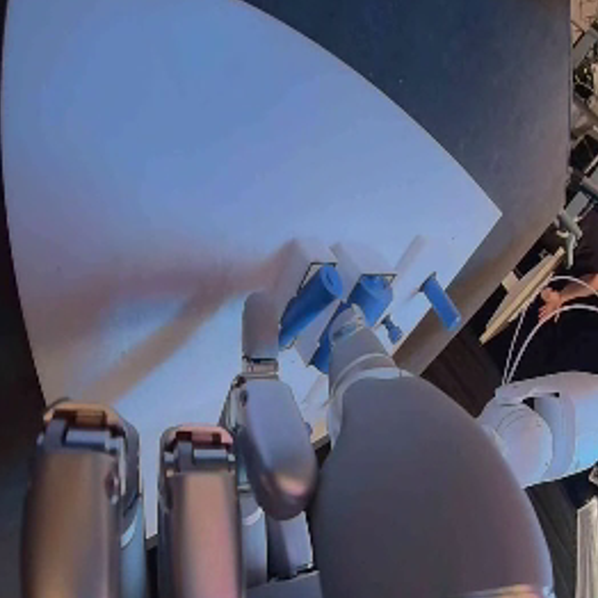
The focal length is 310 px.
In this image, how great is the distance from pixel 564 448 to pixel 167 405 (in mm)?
435

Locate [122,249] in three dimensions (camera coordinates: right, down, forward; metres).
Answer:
(-0.059, -0.016, 0.095)

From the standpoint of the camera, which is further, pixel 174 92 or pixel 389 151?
pixel 389 151

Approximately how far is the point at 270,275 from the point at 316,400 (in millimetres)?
196

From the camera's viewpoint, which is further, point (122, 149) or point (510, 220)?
point (510, 220)

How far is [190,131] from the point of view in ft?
0.290

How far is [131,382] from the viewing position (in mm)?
133

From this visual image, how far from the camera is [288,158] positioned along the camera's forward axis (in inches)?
4.62

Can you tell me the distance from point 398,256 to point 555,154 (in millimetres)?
283

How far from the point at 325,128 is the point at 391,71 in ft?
0.119

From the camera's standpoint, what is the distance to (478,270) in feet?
1.342

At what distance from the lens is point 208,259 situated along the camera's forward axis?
4.84 inches

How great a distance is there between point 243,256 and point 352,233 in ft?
0.221

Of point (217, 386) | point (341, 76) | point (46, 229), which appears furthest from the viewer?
point (217, 386)

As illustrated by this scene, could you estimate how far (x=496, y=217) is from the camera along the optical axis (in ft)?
0.999

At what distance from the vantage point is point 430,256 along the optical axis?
0.253 meters

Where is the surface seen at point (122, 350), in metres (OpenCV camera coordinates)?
(-0.076, 0.014, 0.119)

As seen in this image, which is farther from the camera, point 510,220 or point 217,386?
point 510,220

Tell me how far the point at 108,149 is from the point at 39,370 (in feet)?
0.237

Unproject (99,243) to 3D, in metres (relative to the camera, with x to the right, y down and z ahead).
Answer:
(-0.063, -0.017, 0.088)

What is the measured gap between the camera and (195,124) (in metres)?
0.088

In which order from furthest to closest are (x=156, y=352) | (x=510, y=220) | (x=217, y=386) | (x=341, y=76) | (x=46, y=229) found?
1. (x=510, y=220)
2. (x=217, y=386)
3. (x=156, y=352)
4. (x=341, y=76)
5. (x=46, y=229)

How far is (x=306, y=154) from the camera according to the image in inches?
4.75
